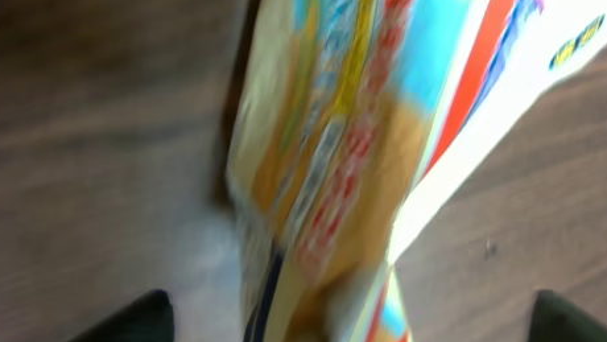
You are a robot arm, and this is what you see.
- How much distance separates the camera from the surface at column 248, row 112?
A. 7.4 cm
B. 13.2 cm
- B
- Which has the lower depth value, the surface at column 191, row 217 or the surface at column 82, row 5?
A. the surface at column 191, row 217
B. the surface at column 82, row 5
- B
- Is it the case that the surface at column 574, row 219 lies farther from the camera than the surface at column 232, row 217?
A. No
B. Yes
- B
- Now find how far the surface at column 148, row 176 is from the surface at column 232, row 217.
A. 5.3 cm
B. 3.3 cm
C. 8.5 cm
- B
